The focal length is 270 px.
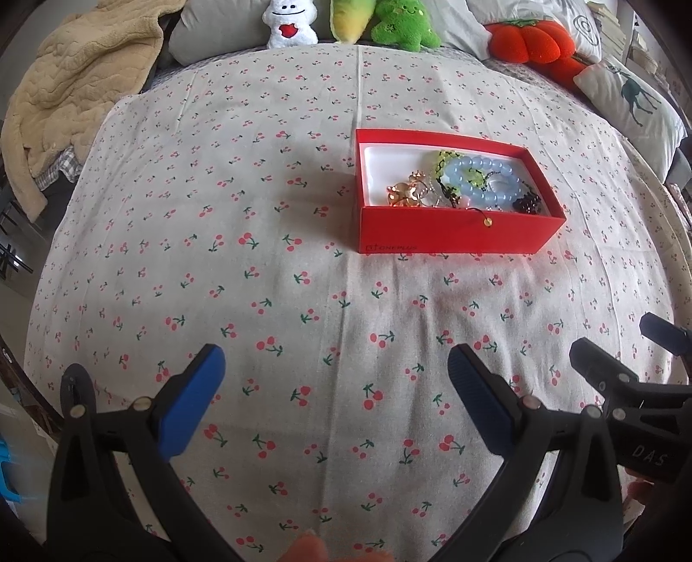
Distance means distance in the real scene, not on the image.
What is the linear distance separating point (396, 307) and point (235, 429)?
0.143 meters

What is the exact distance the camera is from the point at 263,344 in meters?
0.175

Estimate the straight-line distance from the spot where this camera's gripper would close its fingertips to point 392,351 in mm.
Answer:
61

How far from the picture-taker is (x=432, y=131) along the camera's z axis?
0.267 meters

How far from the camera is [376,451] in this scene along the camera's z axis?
137 millimetres

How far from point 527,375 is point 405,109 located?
1.107 ft

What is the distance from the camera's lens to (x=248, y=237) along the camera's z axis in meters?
0.210

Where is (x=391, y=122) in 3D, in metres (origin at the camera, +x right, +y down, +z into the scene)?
(0.067, -0.179, 0.277)

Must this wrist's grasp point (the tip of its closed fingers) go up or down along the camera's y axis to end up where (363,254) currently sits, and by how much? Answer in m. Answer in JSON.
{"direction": "up", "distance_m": 0.049}

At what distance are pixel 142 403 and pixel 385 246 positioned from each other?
185 mm

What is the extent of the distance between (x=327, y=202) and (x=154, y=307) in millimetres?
178

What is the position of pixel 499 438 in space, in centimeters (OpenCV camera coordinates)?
(5.1, 5.2, 5.9)

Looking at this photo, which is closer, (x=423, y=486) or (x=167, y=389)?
(x=167, y=389)

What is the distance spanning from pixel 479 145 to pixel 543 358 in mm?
197

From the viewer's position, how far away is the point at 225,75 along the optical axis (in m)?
0.334

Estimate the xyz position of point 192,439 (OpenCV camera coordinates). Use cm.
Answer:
(-9.9, 11.6, 13.9)

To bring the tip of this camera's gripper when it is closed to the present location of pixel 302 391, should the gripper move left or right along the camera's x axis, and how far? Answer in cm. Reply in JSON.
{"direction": "left", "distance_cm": 2.1}

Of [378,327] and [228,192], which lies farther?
[228,192]

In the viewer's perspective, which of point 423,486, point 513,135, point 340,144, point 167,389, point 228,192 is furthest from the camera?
point 513,135

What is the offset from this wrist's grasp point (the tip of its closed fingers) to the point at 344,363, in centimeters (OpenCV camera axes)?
(0.6, 2.5, 3.8)

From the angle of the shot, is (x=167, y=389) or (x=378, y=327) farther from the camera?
(x=378, y=327)

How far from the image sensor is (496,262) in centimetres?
19.9

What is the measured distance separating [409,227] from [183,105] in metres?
0.436

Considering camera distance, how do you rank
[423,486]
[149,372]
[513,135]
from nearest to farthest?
[423,486] → [149,372] → [513,135]

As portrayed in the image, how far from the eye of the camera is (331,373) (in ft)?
0.542

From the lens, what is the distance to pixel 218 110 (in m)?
0.325

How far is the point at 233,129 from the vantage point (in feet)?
0.950
